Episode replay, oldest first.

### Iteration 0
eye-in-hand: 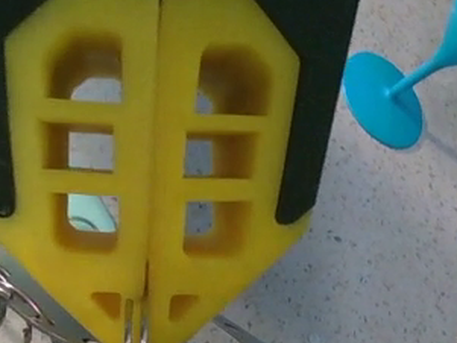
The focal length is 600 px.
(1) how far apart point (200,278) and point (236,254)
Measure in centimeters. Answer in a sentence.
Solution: Between point (200,278) and point (236,254), the distance is 0.7 centimetres.
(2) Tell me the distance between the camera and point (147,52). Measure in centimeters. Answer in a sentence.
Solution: In camera coordinates, point (147,52) has a depth of 8.0 centimetres.
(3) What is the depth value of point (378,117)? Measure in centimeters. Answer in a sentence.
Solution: Seen from the camera, point (378,117) lies at a depth of 40.7 centimetres.
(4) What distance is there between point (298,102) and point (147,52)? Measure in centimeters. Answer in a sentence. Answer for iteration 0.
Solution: A string stretched from point (298,102) to point (147,52) would measure 2.2 centimetres.

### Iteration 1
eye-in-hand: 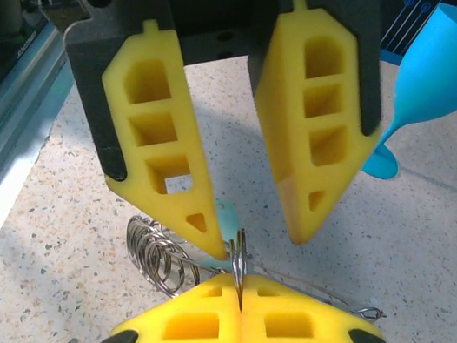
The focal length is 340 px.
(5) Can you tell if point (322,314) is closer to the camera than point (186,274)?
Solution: yes
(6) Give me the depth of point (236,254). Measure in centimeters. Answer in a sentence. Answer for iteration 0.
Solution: The distance from the camera to point (236,254) is 9.4 centimetres.
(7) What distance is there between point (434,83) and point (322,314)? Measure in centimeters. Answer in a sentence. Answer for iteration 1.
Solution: The vector from point (434,83) to point (322,314) has a length of 30.3 centimetres.

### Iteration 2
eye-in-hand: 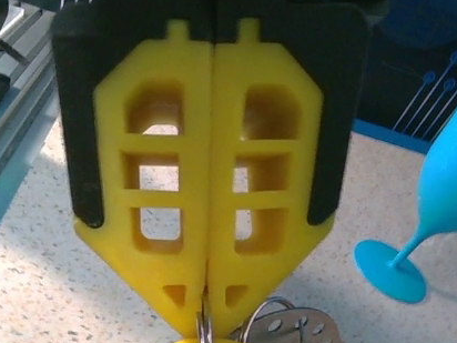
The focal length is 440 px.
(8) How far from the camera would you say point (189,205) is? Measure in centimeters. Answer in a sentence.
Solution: The scene depth at point (189,205) is 8.1 centimetres.
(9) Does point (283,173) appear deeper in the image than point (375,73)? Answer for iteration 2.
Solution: no
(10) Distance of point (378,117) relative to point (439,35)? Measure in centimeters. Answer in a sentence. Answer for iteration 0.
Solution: The real-world distance between point (439,35) and point (378,117) is approximately 14.1 centimetres.

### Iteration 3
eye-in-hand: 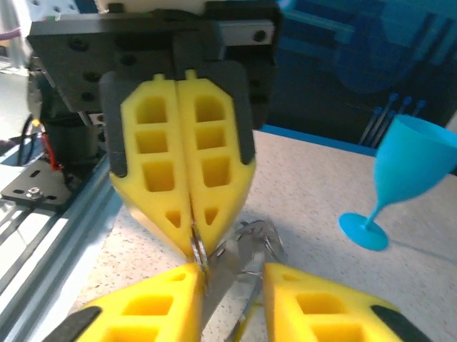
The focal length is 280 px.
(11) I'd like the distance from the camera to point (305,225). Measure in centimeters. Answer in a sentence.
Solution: The distance between the lens and point (305,225) is 39.2 centimetres.
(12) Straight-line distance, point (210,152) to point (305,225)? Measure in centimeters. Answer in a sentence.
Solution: The estimated distance from point (305,225) to point (210,152) is 32.6 centimetres.
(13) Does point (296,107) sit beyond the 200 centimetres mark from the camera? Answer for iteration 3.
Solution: no

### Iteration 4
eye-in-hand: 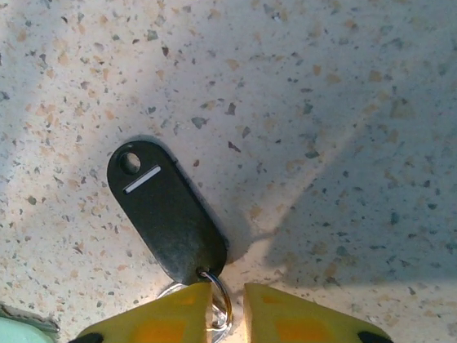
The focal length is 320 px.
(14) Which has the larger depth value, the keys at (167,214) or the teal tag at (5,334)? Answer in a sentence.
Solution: Between the teal tag at (5,334) and the keys at (167,214), the one that lies farther from the camera is the teal tag.
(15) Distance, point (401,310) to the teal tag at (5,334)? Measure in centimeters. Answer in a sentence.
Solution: The direct distance between point (401,310) and the teal tag at (5,334) works out to 15.0 centimetres.
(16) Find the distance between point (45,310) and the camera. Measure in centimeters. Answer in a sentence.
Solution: The range from the camera to point (45,310) is 12.3 centimetres.

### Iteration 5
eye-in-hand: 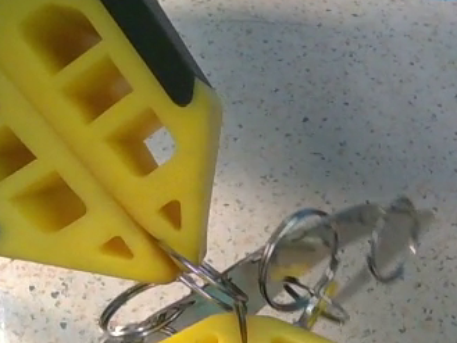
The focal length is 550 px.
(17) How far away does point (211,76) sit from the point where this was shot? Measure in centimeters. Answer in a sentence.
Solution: The camera sees point (211,76) at a depth of 34.7 centimetres.
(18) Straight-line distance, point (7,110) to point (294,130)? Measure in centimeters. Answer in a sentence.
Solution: The real-world distance between point (7,110) and point (294,130) is approximately 24.8 centimetres.
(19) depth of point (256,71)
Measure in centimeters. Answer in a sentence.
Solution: From the lens, point (256,71) is about 35.0 centimetres away.
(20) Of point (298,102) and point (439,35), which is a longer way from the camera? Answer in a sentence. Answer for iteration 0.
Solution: From the camera's viewpoint, the farther of point (298,102) and point (439,35) is point (439,35).
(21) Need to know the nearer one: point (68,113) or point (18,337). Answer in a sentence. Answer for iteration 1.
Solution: The nearer to the camera, of point (68,113) and point (18,337), is point (18,337).
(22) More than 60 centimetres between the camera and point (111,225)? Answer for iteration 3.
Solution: no
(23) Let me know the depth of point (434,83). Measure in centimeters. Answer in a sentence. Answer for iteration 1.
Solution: Point (434,83) is at a depth of 29.8 centimetres.
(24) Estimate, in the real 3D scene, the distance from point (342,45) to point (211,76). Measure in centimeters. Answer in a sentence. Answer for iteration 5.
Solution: Going straight from point (342,45) to point (211,76) covers 9.1 centimetres.
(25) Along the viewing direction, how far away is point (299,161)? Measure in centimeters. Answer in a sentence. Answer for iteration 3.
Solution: The camera is separated from point (299,161) by 55.1 centimetres.
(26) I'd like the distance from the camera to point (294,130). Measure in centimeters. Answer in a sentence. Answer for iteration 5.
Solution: The estimated depth of point (294,130) from the camera is 32.8 centimetres.
